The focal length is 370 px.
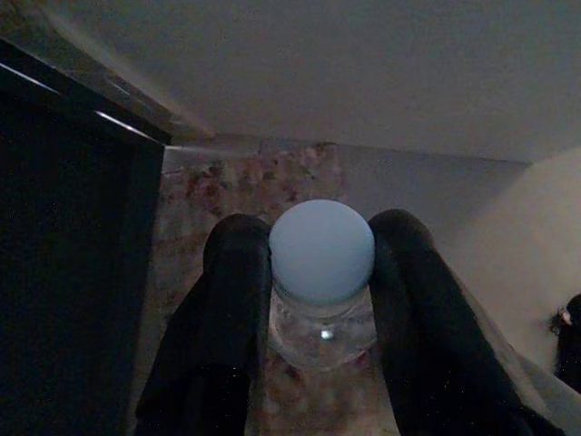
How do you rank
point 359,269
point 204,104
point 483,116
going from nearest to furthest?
point 359,269
point 483,116
point 204,104

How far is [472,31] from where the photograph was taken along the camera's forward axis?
0.851 feet

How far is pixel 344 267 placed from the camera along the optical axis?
9.4 centimetres

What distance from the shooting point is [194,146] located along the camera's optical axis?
73.4cm

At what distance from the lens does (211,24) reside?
299 mm

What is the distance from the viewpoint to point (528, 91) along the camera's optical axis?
341mm

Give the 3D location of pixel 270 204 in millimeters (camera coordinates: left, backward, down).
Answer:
(43, -697, -23)

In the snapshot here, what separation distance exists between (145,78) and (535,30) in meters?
0.40

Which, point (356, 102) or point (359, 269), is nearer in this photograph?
point (359, 269)

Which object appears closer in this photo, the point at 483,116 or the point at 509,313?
the point at 483,116

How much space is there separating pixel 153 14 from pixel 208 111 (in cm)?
27.9

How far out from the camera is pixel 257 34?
1.009ft

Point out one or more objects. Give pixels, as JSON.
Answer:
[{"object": "clear bottle", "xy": [321, 273]}]

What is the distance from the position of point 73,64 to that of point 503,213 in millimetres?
666

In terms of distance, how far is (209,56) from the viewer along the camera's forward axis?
0.36m

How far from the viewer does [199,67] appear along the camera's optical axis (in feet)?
1.29

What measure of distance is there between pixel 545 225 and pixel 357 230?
67.0 cm

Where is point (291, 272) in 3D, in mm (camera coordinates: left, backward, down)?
(0, -94, 14)
